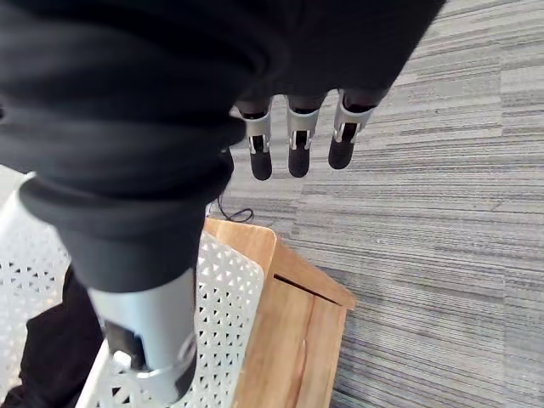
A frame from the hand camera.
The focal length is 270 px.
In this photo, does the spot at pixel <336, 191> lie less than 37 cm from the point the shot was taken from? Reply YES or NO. NO
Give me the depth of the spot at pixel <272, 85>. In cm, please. Its depth is about 7.9 cm.
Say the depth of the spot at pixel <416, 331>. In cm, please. The camera is 54.4 cm from the spot at pixel <416, 331>.
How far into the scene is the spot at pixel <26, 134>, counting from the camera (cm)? Approximately 4.4 cm.
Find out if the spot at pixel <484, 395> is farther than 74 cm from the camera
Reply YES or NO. NO
